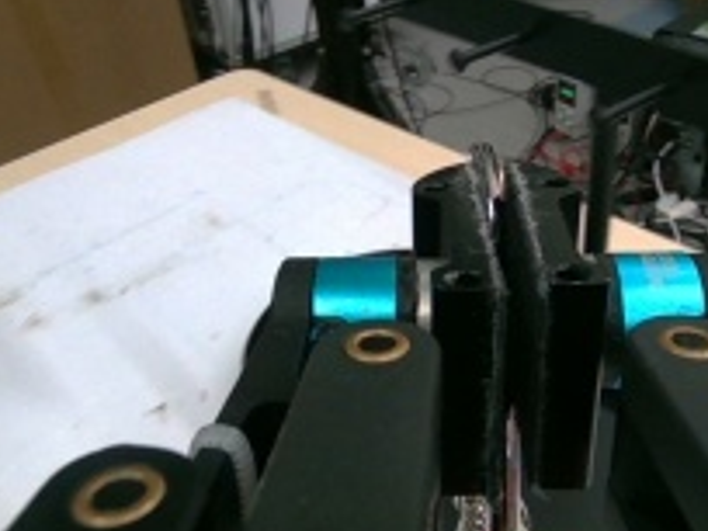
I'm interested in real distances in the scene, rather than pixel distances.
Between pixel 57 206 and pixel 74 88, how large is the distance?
4.792ft

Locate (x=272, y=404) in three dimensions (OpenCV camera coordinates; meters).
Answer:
(-0.008, 0.014, 0.079)

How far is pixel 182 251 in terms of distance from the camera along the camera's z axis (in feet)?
1.727

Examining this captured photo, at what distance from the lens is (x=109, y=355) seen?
0.452 meters

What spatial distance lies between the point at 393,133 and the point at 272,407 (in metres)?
0.596

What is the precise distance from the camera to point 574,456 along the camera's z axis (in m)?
0.089

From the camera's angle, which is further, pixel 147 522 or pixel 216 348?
pixel 216 348

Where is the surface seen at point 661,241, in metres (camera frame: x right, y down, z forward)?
(0.211, -0.017, 0.500)

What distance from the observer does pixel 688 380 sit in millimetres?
66

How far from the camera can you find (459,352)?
0.279 feet

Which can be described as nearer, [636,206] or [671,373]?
[671,373]

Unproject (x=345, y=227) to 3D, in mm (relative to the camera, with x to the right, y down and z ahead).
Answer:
(-4, -26, 525)

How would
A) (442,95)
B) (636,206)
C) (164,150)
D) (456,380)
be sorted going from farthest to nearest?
(442,95) → (636,206) → (164,150) → (456,380)

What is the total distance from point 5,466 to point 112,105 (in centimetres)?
174.1

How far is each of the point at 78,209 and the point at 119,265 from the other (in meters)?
0.092

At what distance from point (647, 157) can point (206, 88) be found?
1149mm

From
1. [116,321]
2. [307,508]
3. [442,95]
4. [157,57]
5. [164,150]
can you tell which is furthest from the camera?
[442,95]

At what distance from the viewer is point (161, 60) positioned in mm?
2025

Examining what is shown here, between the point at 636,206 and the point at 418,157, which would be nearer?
the point at 418,157

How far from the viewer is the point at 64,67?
1.891 meters

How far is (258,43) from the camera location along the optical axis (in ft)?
4.348

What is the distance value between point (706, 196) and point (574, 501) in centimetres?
144.8

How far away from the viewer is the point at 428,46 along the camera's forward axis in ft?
8.149
